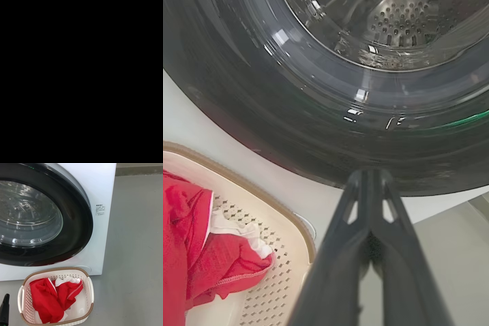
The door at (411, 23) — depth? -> It's roughly 13.9 in from the lens.
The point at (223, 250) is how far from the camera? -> About 18.4 in from the camera.
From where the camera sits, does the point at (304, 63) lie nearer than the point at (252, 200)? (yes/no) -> Yes
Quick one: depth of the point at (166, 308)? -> The depth is 14.8 in.
